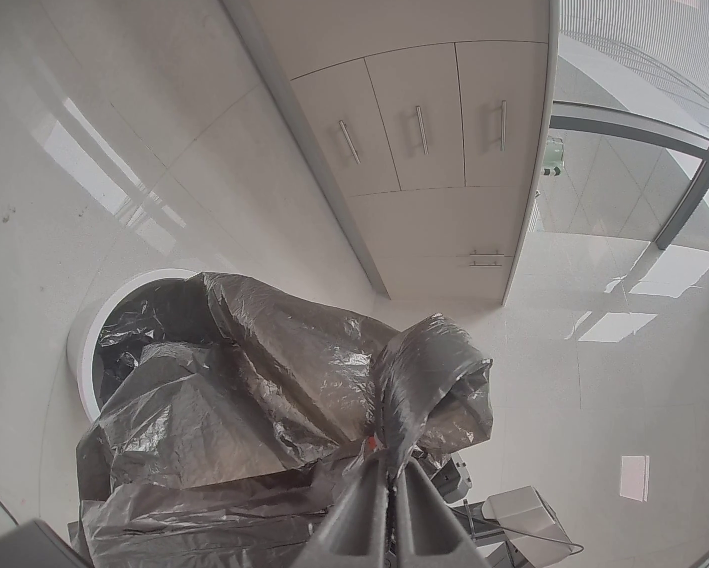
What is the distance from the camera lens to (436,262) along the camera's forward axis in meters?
1.19

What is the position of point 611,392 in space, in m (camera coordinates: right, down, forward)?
(1.290, 0.504, 0.834)

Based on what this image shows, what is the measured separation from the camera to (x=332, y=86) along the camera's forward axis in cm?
63.7

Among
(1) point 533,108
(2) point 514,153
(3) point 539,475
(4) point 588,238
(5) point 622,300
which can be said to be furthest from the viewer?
(4) point 588,238

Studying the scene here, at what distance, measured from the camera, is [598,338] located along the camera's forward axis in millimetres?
1007

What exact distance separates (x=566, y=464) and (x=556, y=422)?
212mm

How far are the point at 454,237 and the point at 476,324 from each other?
0.58m

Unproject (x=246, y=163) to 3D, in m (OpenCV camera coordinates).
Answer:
(-0.302, -0.338, 0.678)

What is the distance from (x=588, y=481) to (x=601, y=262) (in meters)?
1.32

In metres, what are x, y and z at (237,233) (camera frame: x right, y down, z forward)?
(-0.307, -0.136, 0.659)

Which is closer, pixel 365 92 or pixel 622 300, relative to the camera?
pixel 365 92

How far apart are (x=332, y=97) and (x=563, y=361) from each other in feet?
4.92

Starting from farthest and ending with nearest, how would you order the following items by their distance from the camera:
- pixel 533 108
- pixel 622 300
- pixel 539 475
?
pixel 622 300
pixel 539 475
pixel 533 108

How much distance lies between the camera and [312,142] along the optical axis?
86.2cm

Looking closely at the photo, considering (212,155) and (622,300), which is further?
(622,300)

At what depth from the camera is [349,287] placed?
130.3 centimetres

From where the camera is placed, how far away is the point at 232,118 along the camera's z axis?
616mm

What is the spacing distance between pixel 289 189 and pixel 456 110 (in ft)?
1.86

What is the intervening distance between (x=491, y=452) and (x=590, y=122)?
1.57 metres

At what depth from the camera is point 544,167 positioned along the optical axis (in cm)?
90.5

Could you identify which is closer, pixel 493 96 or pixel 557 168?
pixel 493 96

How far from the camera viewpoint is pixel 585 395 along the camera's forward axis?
890mm

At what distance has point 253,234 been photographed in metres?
0.72
